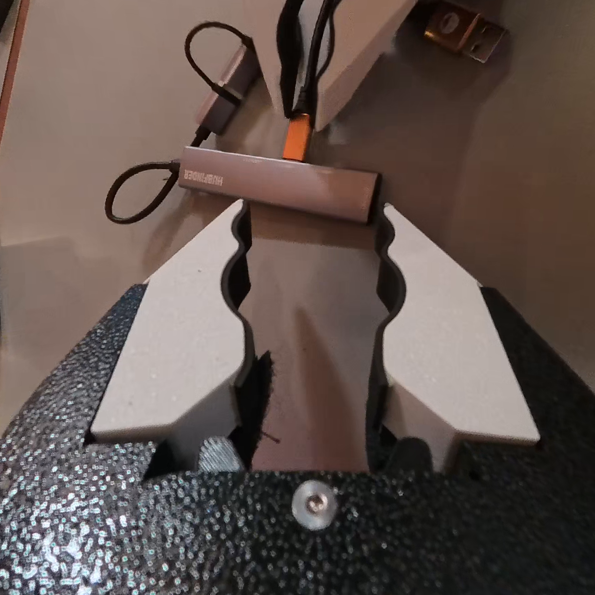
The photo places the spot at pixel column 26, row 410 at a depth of 7 cm.
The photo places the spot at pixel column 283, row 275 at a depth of 18 cm.
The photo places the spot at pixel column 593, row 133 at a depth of 11 cm.
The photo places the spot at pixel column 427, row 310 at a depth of 9 cm.
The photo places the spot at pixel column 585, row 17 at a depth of 11 cm.
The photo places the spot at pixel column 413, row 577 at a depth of 5 cm.
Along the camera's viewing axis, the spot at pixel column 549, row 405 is 7 cm out.
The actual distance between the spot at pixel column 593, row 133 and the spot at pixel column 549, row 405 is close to 10 cm.
